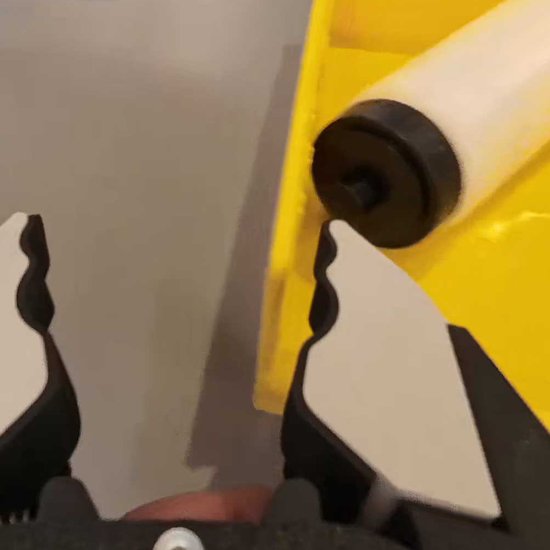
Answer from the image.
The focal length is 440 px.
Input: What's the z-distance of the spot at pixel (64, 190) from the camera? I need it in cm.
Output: 23.3 centimeters from the camera.
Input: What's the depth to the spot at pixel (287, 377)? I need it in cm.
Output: 14.9 centimeters or so.
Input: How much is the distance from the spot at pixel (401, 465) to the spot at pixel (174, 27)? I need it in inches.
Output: Approximately 13.6 inches.
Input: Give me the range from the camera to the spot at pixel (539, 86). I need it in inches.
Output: About 8.3 inches from the camera.
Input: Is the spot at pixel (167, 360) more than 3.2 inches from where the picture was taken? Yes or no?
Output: yes
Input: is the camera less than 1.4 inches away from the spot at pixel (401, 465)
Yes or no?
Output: no
